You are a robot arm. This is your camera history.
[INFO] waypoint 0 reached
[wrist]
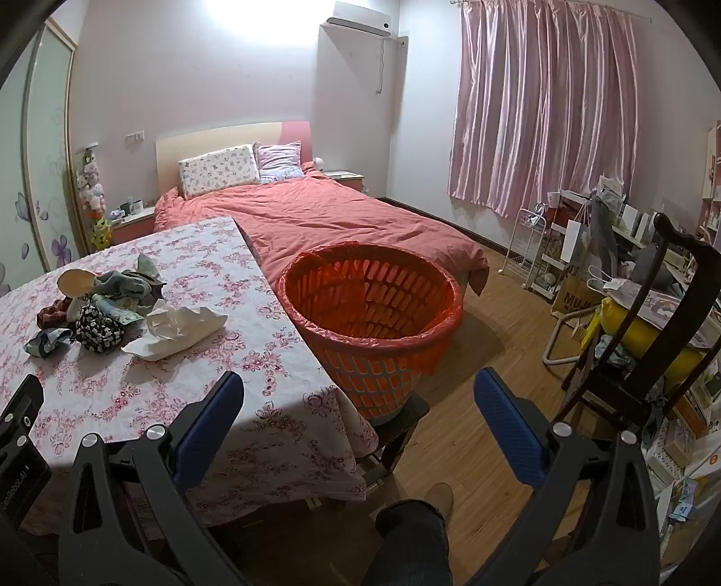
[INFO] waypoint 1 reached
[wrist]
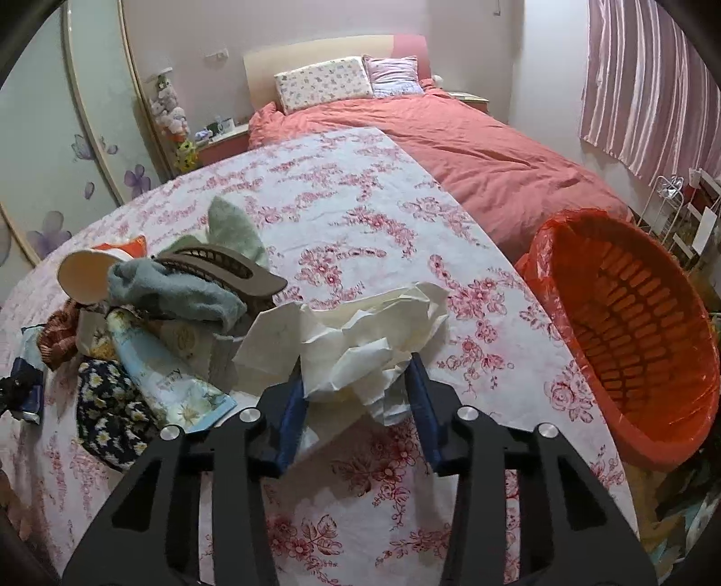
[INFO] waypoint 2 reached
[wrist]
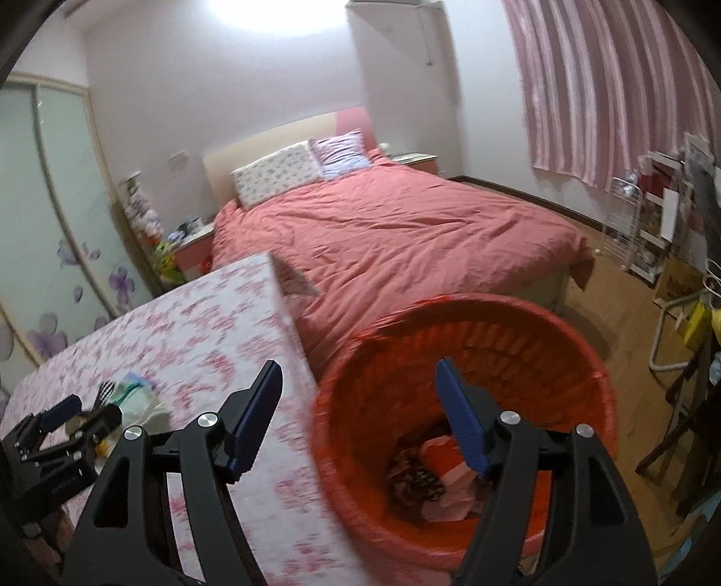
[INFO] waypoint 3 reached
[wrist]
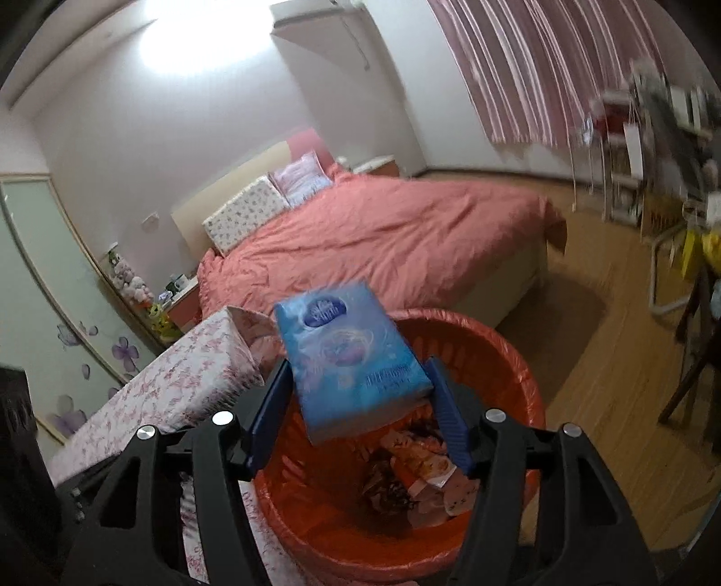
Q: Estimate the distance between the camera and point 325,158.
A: 2.28 m
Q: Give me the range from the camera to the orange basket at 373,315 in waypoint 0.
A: 0.57 m
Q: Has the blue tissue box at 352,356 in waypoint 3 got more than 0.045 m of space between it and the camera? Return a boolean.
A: true
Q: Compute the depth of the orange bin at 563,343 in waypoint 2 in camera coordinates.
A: 0.22 m
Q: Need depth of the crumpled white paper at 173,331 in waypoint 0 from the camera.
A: 0.24 m
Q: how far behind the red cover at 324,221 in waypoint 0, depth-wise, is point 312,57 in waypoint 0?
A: 0.61 m
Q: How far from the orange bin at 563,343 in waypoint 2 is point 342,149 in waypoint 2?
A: 2.26 m
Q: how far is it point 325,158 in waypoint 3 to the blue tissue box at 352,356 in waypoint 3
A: 2.52 m
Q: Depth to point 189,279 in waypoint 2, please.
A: 1.93 m
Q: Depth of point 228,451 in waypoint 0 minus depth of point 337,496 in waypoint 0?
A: -0.11 m
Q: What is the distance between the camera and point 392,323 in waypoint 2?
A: 0.29 m
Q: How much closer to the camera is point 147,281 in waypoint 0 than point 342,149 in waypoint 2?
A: 1.78 m
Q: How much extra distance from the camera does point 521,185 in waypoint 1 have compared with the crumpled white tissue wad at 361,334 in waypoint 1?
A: 0.61 m
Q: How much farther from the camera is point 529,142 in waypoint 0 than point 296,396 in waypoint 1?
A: 1.66 m
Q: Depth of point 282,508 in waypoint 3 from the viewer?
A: 0.18 m
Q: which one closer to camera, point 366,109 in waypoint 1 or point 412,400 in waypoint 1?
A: point 412,400 in waypoint 1
